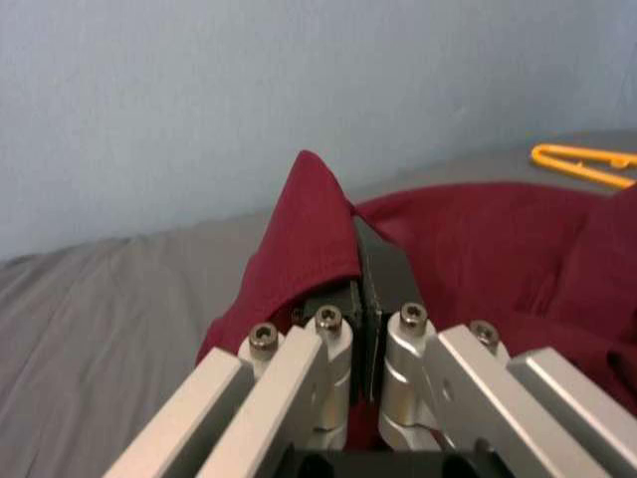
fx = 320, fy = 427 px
> What's the depth to pixel (303, 234)?
A) 12.5 cm
B) 6.8 cm
A
> Taking depth into account, what's the distance between pixel (171, 194) and pixel (34, 26)?
A) 24.7 cm
B) 13.6 cm
C) 44.7 cm
D) 7.5 cm
A
> From the camera, how far is pixel (62, 210)?
A) 84.7 cm
B) 205.3 cm
C) 54.4 cm
D) 131.9 cm
C
> Is distance camera to pixel (493, 160) smaller than 40 cm?
A) Yes
B) No
B
> Depth to pixel (34, 26), please.
A) 45.1 cm
B) 26.7 cm
A
> If I drew a straight line from pixel (62, 210) to pixel (412, 34), how long would it be?
A) 63.4 cm
B) 41.2 cm
A
> What distance is pixel (412, 34) from the camera at?
A) 54.0 cm
B) 35.4 cm
A
